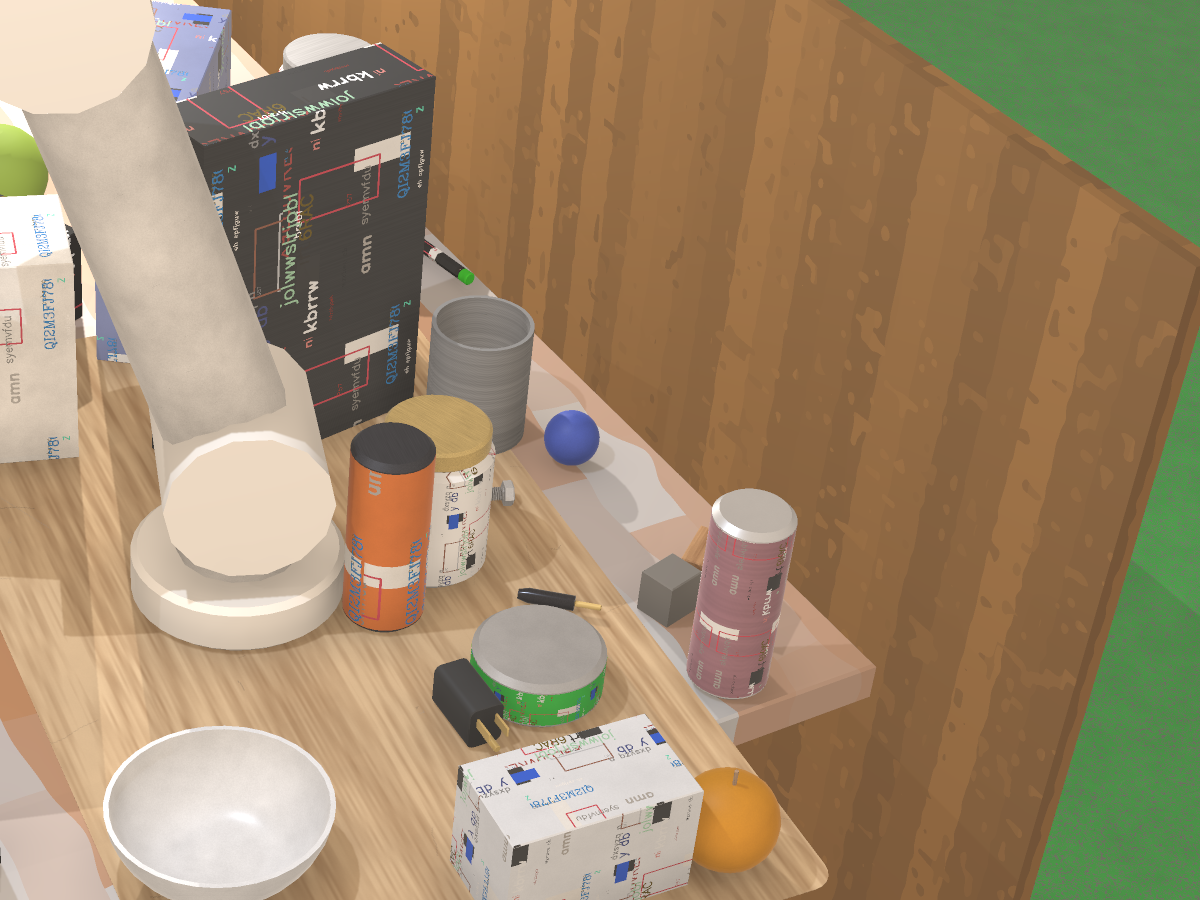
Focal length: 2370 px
Give an estimate of the distance between the can at (x=741, y=593) and the block at (x=669, y=590). Use a full sentence. -> From the can at (x=741, y=593) to the block at (x=669, y=590) it is 0.3 ft.
Distance from camera: which is greater, the can at (x=741, y=593) or the surface at (x=575, y=225)? Use a full sentence. -> Between the can at (x=741, y=593) and the surface at (x=575, y=225), the one lying at greater depth is the surface at (x=575, y=225).
distance camera the plug at (x=469, y=704)
Use a full sentence. -> From where the picture was taken, the plug at (x=469, y=704) is about 4.7 ft away.
Please tell me the depth of the block at (x=669, y=590) as seen from the camera. Use a full sentence. -> Relative to the camera, the block at (x=669, y=590) sits at a depth of 5.1 ft.
What's the z-distance of the surface at (x=185, y=231) from the camera? Use a full sentence. -> From the viewpoint of this photo, the surface at (x=185, y=231) is 4.4 ft away.
Find the depth of the surface at (x=1019, y=320). Use a full sentence. -> Relative to the camera, the surface at (x=1019, y=320) sits at a depth of 5.4 ft.
